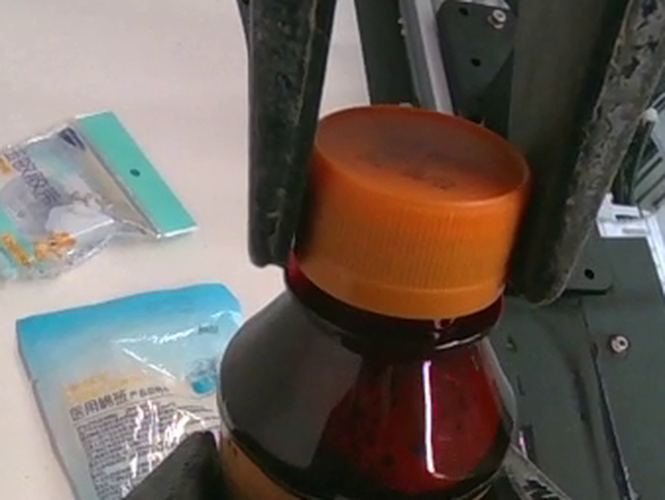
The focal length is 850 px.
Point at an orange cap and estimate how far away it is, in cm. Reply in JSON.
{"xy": [414, 176], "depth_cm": 9.9}
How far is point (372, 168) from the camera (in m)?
0.098
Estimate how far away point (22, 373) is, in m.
0.349
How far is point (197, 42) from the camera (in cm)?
45.1
